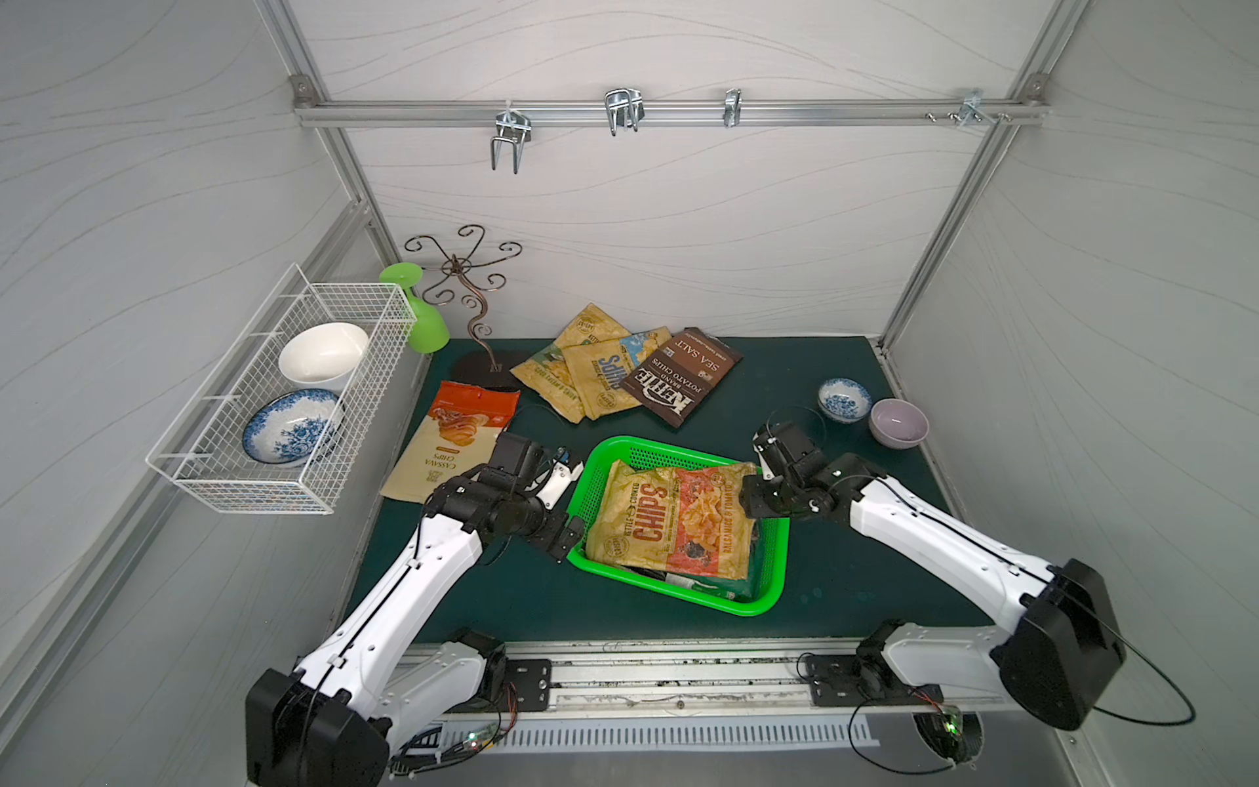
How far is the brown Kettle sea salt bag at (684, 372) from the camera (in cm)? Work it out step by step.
Real size ≈ 19.3 cm
Opposite edges: (655, 348), (714, 397)
Apparent size = √((714 − 655)² + (397 − 348)²) = 77 px
Focal length ≈ 480 px
Depth = focal length × real size ÷ apparent size = 480 × 19.3 ÷ 77 = 120.3 cm
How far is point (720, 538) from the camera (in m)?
0.850
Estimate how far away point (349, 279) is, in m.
0.931
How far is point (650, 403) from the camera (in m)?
1.097
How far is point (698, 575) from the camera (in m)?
0.806
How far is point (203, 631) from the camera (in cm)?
60.4
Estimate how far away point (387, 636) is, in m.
0.429
